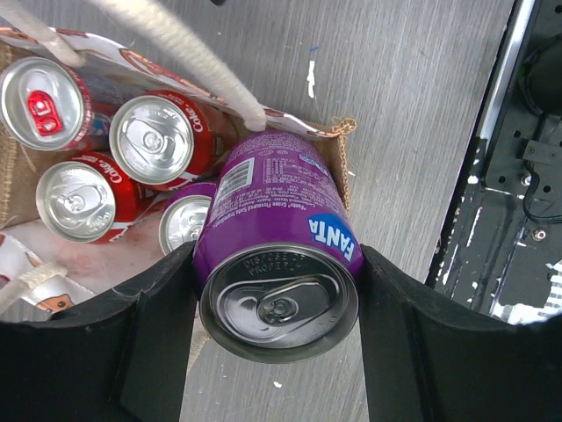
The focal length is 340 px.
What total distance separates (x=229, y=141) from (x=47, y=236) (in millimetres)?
144

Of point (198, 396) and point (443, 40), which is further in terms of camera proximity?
point (198, 396)

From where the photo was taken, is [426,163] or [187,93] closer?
[187,93]

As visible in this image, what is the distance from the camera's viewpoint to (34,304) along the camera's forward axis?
0.202 metres

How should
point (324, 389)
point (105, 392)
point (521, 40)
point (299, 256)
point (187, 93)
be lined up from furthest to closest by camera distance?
1. point (324, 389)
2. point (521, 40)
3. point (187, 93)
4. point (299, 256)
5. point (105, 392)

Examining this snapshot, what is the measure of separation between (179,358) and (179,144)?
13.7 cm

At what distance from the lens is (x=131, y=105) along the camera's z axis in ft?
0.686

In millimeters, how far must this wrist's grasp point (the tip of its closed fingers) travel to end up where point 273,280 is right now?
39

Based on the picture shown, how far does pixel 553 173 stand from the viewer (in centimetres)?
29.9

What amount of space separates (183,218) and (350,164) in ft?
0.554

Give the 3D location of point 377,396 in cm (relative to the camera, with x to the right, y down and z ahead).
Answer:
(3.0, 5.7, 10.5)

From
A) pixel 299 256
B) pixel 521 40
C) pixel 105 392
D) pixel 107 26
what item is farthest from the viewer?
pixel 107 26

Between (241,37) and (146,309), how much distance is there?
0.937 ft

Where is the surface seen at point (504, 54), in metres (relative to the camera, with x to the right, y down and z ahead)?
(0.194, -0.137, 0.296)

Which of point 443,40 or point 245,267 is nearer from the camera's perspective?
point 245,267

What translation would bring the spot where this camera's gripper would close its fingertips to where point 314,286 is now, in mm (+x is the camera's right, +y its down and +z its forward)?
(13, 7, -37)

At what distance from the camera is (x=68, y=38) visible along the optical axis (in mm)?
175

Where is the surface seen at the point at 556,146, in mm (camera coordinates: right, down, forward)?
(237, -57, 293)

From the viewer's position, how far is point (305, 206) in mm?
118

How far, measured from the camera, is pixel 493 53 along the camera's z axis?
294 millimetres

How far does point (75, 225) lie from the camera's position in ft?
0.735

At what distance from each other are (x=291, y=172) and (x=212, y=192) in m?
0.095

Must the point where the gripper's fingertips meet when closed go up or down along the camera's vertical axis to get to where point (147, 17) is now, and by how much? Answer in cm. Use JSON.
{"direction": "up", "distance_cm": 6.8}

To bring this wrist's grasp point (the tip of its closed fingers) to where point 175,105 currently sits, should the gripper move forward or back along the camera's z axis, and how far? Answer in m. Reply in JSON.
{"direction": "forward", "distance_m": 0.059}

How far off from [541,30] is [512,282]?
0.728 ft

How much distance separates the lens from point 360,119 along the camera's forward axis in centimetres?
31.2

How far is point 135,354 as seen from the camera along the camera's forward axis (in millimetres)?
80
